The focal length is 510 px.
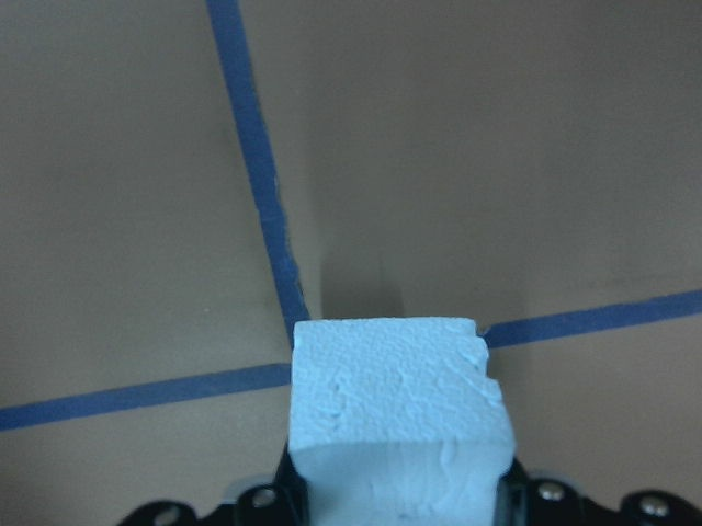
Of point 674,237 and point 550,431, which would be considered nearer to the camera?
point 674,237

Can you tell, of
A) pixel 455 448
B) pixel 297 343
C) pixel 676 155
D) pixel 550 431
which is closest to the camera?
pixel 455 448

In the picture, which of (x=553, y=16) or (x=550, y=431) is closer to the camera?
(x=553, y=16)

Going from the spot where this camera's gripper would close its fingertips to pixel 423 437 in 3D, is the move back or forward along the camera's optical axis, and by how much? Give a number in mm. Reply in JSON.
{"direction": "back", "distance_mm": 45}

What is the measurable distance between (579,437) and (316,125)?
0.16 m

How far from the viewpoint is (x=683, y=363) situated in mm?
193

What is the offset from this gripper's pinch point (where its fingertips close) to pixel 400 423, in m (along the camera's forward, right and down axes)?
(-0.041, -0.001, -0.022)

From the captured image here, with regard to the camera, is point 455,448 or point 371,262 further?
point 371,262

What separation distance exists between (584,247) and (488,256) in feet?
0.11

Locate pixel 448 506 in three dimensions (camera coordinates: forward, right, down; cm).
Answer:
(12.0, 2.1, 5.9)

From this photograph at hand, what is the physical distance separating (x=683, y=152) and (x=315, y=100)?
0.13 metres

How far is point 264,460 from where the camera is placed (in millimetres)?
208

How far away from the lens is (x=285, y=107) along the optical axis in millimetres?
168

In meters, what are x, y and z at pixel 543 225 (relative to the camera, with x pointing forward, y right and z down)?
(0.179, 0.065, -0.012)

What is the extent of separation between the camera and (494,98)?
167 millimetres

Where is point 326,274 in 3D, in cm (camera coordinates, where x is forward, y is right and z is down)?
(18.5, -1.1, 0.5)

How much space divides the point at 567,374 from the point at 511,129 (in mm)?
96

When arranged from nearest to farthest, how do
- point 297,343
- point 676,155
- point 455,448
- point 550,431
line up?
point 455,448 → point 297,343 → point 676,155 → point 550,431

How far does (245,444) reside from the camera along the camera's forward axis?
0.21 metres

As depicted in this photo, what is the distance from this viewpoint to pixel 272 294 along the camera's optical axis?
18.7 centimetres

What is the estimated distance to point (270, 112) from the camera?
0.17 metres

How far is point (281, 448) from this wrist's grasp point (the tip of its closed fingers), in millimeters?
65

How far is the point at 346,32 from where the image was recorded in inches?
6.36

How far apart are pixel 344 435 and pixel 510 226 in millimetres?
100

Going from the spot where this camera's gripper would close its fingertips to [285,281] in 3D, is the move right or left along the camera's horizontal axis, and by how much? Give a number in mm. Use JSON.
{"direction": "left", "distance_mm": 37}

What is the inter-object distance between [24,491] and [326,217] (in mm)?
177

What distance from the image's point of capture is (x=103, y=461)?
209 mm
